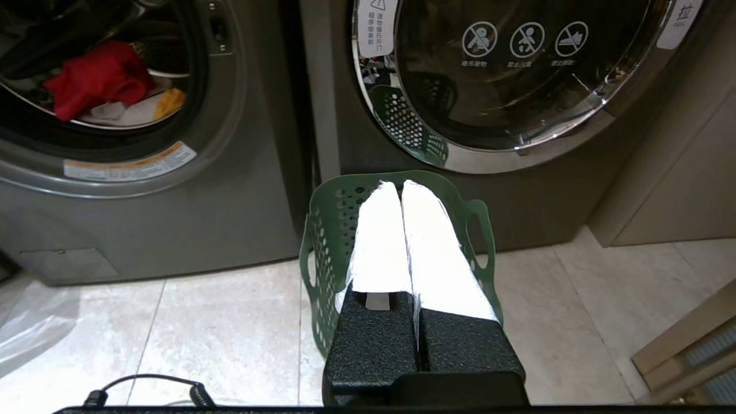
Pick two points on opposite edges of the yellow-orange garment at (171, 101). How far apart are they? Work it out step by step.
True size ≈ 7.3 cm
Endpoints: (162, 118), (178, 89)
Size in pixels = sqrt((178 - 162)^2 + (118 - 89)^2) = 33 px
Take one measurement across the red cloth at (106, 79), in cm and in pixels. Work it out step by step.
True size ≈ 17.9 cm
Endpoints: (54, 104), (142, 62)
Size in pixels = sqrt((142 - 54)^2 + (104 - 62)^2) = 98 px
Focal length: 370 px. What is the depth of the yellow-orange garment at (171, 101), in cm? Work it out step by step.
Distance from the camera = focal length * true size / size in pixels = 370 * 7.3 / 33 = 81.8 cm
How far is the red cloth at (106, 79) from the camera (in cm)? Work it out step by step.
Distance from the camera = focal length * true size / size in pixels = 370 * 17.9 / 98 = 67.6 cm
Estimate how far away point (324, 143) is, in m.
0.703
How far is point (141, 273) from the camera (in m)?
0.879
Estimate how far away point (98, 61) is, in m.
0.702
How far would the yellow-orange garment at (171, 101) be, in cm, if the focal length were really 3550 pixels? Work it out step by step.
Distance from the camera = focal length * true size / size in pixels = 3550 * 7.3 / 33 = 785.3 cm
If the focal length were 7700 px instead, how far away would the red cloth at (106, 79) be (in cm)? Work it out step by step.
Distance from the camera = focal length * true size / size in pixels = 7700 * 17.9 / 98 = 1406.4 cm
